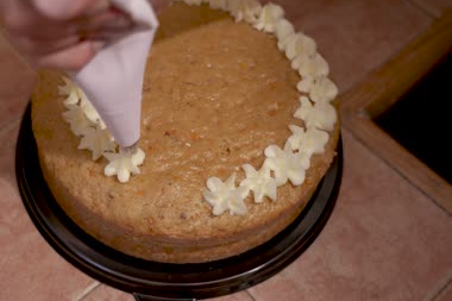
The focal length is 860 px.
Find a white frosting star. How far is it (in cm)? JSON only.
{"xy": [316, 114], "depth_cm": 66.1}
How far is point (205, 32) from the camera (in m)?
0.705
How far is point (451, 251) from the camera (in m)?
0.710
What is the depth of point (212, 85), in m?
0.673
